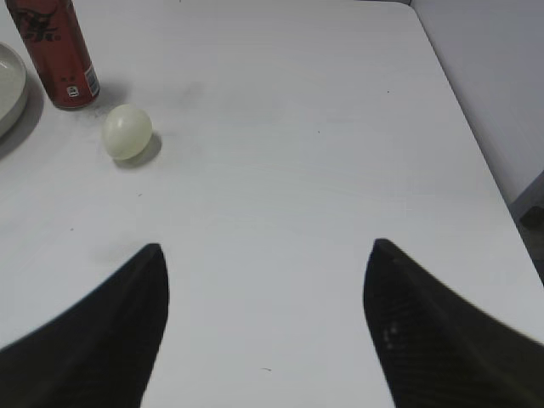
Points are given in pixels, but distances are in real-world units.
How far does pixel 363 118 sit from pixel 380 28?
0.193m

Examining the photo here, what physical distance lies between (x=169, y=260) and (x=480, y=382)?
1.106 ft

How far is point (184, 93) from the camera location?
51.5 centimetres

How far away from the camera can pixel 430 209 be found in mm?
411

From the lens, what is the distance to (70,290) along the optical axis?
0.356 meters

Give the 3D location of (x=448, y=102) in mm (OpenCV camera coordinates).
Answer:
(210, -104, 506)

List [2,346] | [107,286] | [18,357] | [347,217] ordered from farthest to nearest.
[347,217] → [2,346] → [107,286] → [18,357]

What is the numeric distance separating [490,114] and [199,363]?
1.356ft

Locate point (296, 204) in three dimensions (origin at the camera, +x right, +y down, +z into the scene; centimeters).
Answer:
(2.2, 1.6, 41.4)

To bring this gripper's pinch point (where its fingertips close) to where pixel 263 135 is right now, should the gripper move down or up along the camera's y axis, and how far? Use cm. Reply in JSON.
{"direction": "up", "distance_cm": 8.5}

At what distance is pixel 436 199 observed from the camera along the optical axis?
1.371 ft

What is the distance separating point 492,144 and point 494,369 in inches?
18.57

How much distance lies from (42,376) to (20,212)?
400mm

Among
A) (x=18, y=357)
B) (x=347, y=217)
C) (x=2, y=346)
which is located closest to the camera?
(x=18, y=357)

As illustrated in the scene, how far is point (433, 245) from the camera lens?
0.386 meters

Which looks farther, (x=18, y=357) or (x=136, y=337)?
(x=136, y=337)

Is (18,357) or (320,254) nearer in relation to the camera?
(18,357)

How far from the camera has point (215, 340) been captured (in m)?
0.333

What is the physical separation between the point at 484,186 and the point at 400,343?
15.01 inches

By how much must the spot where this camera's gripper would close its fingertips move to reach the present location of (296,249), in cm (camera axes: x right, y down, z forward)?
(2.2, 3.1, 26.2)

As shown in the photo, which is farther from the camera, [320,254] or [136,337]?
[320,254]

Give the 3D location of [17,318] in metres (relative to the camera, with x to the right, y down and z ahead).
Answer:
(-0.208, 0.105, 0.340)

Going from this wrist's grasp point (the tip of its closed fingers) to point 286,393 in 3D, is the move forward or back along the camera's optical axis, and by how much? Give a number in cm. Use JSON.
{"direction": "forward", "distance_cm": 18.8}

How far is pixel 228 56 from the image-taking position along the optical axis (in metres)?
0.564

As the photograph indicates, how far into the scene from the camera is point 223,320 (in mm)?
343

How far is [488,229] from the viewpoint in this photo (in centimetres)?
39.7

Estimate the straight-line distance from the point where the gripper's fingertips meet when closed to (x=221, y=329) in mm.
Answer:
238
